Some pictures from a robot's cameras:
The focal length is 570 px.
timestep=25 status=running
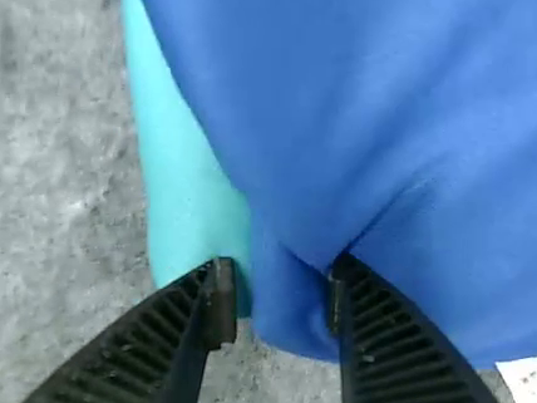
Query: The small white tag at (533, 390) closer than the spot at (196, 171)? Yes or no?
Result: no
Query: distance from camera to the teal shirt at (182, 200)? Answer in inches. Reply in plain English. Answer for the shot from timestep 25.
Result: It's 5.7 inches away.
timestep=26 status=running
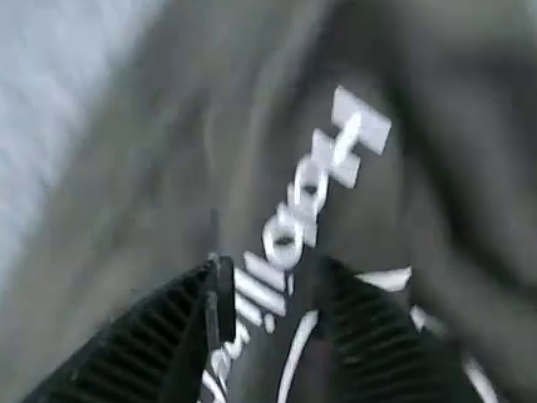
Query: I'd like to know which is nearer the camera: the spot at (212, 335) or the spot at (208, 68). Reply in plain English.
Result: That would be the spot at (212, 335).
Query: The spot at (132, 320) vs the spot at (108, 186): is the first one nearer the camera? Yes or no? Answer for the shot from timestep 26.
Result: yes
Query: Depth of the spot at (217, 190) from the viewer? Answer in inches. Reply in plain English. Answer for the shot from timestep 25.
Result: 5.7 inches from the camera.
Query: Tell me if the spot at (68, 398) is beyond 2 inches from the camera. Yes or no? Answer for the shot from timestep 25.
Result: yes
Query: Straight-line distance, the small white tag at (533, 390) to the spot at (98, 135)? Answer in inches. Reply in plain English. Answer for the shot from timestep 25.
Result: Just about 6.4 inches.
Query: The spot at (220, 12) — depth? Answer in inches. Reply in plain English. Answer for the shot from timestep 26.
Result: Around 5.8 inches.
